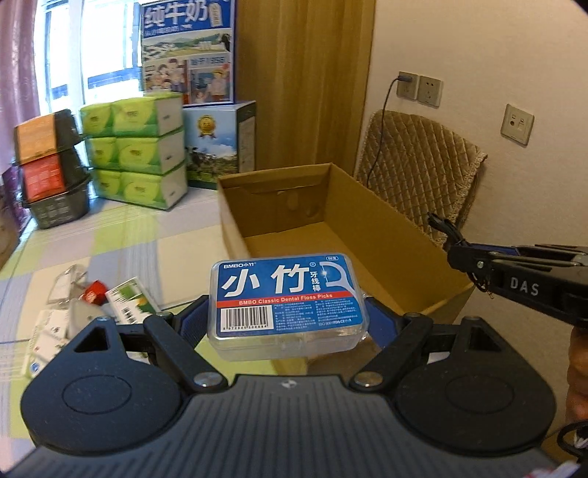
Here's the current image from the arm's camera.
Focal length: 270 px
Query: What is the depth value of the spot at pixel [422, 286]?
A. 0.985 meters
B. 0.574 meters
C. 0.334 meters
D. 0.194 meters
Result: C. 0.334 meters
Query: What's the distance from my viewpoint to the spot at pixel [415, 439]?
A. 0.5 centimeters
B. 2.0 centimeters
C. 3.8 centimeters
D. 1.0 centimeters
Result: C. 3.8 centimeters
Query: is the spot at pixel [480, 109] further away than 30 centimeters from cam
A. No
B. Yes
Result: B. Yes
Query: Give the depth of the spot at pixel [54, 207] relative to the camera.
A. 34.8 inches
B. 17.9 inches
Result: B. 17.9 inches
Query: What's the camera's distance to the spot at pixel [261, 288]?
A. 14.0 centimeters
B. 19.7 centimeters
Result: A. 14.0 centimeters
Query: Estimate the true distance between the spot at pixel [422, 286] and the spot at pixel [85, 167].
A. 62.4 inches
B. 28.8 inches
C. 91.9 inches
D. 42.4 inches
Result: B. 28.8 inches
